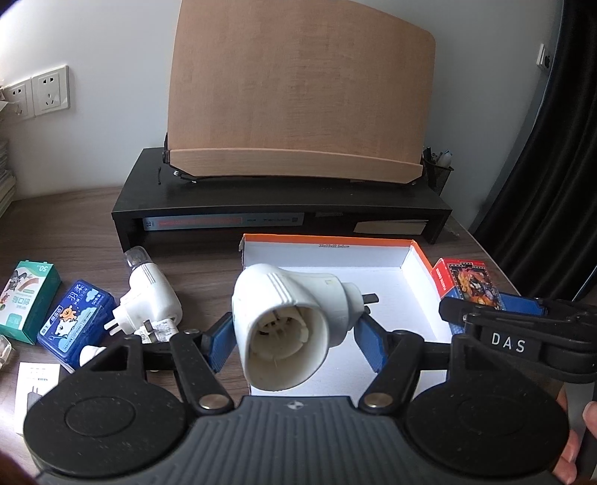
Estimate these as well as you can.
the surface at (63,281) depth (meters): 0.26
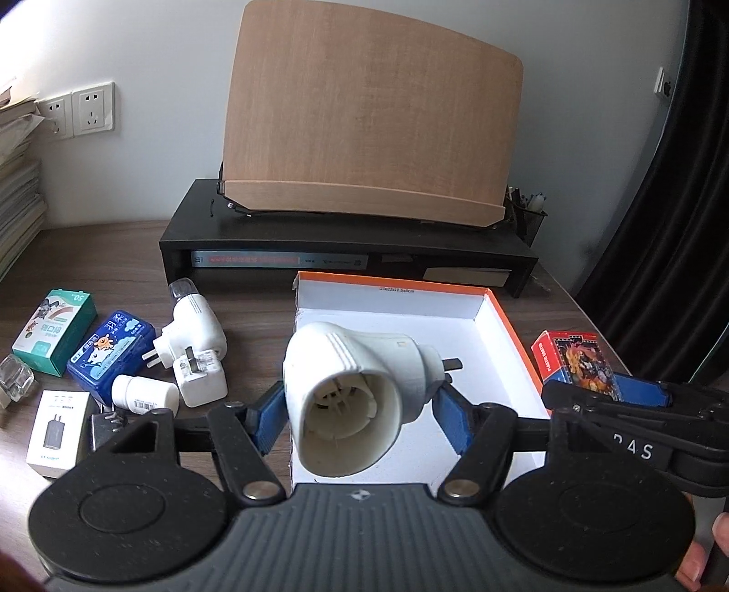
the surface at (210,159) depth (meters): 0.46
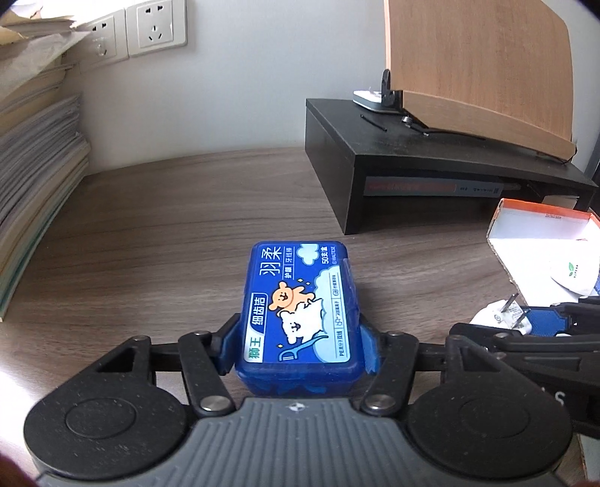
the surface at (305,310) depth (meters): 0.13
